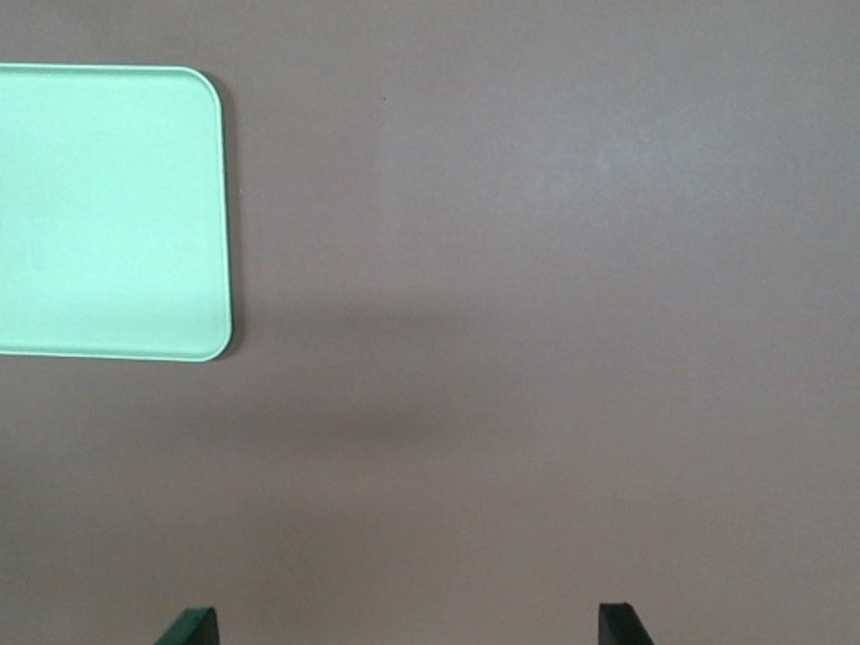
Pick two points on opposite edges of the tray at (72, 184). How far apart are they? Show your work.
Physical size ≈ 26.5 cm
Edge pixels: (73, 67), (73, 354)
Size in pixels = 354 - 67 = 287 px
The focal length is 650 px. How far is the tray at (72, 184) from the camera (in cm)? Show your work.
Depth = focal length × physical size / size in pixels = 650 × 26.5 / 287 = 60.0 cm
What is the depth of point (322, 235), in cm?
60.0
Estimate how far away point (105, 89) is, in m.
0.576
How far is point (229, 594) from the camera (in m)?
0.694
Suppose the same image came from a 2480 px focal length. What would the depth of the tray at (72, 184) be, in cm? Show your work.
Depth = focal length × physical size / size in pixels = 2480 × 26.5 / 287 = 229.0 cm
